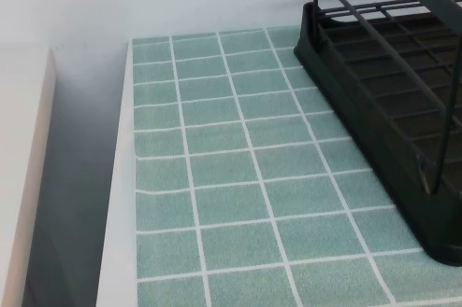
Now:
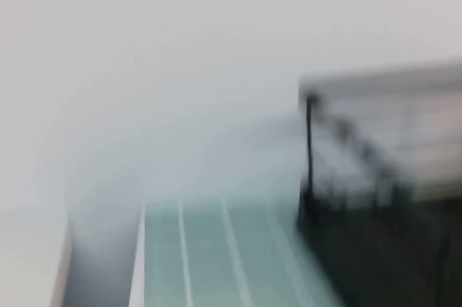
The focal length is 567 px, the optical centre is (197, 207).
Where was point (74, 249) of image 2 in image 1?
[58, 85]
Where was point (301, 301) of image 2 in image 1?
[301, 131]
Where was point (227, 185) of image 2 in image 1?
[222, 9]
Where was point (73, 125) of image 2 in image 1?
out of view
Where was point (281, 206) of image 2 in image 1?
[280, 33]
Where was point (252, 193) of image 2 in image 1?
[248, 19]
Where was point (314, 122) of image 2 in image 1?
out of view
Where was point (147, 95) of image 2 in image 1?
out of view
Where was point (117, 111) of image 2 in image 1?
out of view
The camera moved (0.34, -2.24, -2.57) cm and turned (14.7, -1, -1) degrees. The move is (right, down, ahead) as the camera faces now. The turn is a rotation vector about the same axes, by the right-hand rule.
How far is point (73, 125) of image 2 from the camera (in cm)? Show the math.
Same point in image 1: out of view, so can't triangulate
Estimated depth ≈ 59.7 cm
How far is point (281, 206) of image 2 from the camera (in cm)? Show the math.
Same point in image 1: (280, 33)
Lens distortion: small
Without the rotation = (280, 33) rotated by (-14.7, 1, 1) degrees = (288, 185)
Shift in y = 185 - 206 = -21 px
Pixels from centre = 185 - 207 = -22 px
Depth = (focal length · move down - pixels from centre · move ahead) / shift = (567 · (-2.24) - (-22) · (-2.57)) / (-21) = (-1270.08 - 56.54) / (-21) = -1326.62 / (-21) = 63.2 cm
